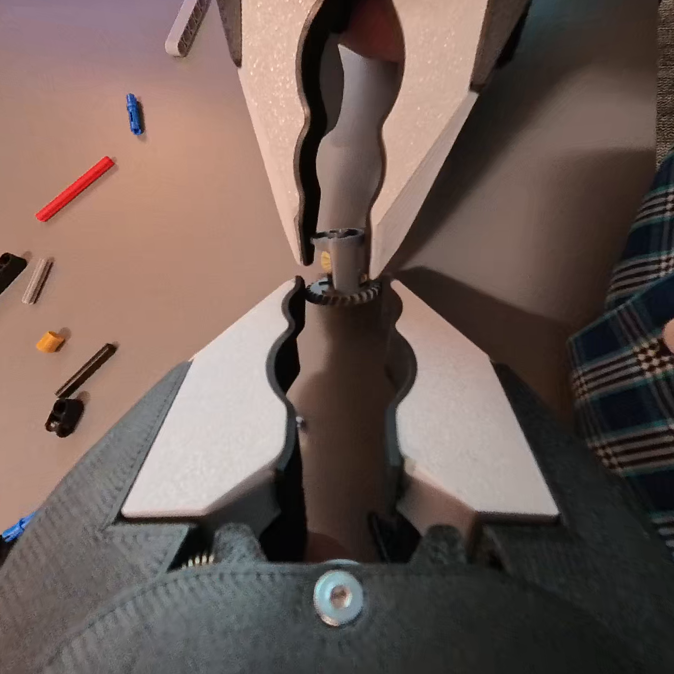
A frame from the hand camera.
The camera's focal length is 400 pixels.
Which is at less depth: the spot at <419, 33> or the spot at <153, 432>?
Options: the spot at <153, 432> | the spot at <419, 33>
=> the spot at <153, 432>
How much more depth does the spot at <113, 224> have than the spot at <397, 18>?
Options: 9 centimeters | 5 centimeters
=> 9 centimeters
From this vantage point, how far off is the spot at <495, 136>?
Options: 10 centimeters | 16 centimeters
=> 16 centimeters
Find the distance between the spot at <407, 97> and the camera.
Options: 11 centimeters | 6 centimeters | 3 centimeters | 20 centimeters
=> 11 centimeters
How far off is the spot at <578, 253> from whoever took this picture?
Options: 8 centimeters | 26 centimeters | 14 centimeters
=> 14 centimeters
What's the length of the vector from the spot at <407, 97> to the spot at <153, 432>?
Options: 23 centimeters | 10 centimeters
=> 10 centimeters
